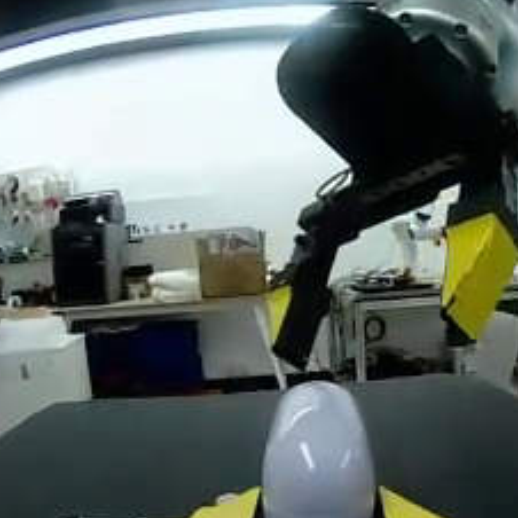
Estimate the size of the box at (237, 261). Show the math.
True span ≈ 34.0 cm
Edges: (198, 265), (264, 259)
Apparent span = √((264 - 198)² + (265 - 259)²) = 66 px
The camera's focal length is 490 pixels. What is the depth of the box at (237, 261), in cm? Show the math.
Distance from the camera = focal length × true span / apparent span = 490 × 34.0 / 66 = 252.4 cm
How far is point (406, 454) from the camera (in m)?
0.467
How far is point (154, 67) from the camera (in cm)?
290.8
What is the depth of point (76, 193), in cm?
293.3
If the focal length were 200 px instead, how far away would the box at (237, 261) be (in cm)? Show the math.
Distance from the camera = focal length × true span / apparent span = 200 × 34.0 / 66 = 103.0 cm
